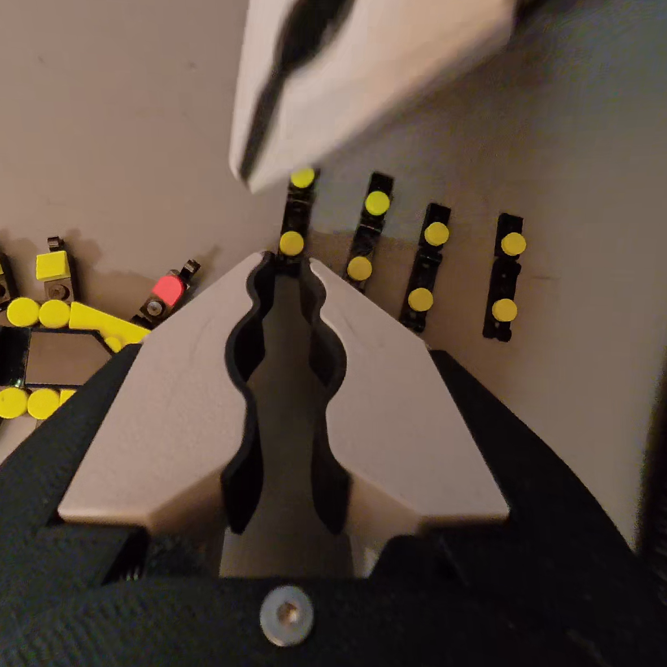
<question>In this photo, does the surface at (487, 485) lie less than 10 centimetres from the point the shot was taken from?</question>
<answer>yes</answer>
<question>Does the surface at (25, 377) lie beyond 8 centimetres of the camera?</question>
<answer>yes</answer>
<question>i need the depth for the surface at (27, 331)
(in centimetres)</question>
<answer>about 11.6 centimetres</answer>
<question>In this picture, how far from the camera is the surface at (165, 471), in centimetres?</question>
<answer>about 6.9 centimetres</answer>
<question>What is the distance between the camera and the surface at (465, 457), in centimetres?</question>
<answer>about 7.6 centimetres</answer>
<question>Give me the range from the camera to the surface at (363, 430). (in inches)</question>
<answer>about 3.1 inches</answer>
